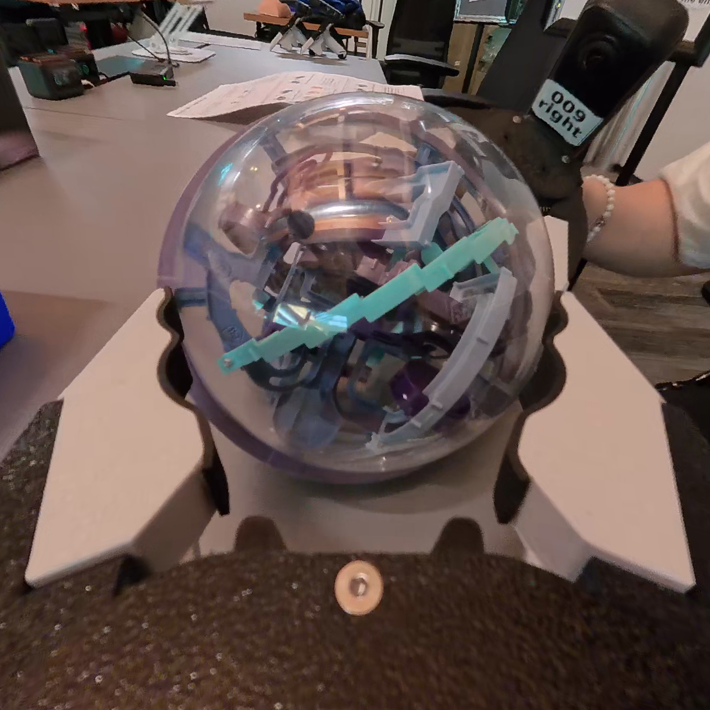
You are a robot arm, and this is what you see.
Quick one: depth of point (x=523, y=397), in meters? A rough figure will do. I'd say 0.24 m.
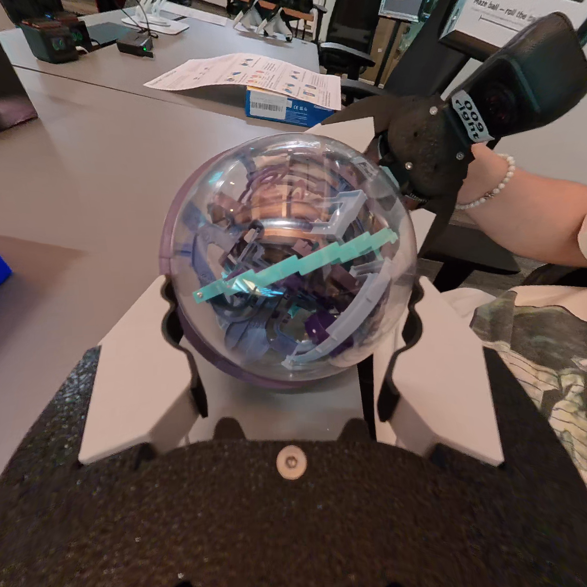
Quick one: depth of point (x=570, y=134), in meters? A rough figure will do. I'd say 2.02 m.
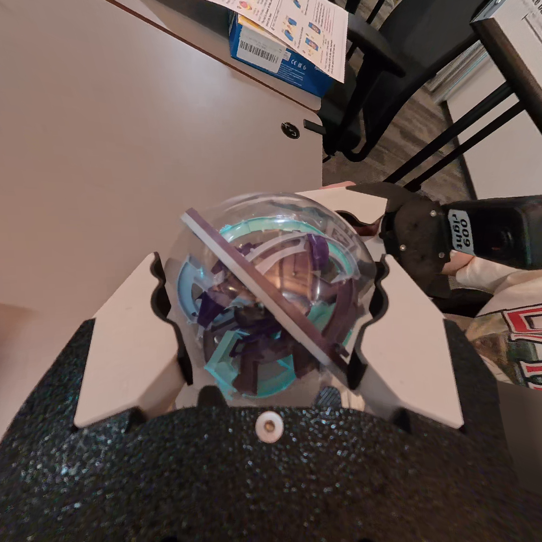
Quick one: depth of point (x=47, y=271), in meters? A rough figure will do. I'd say 0.19 m.
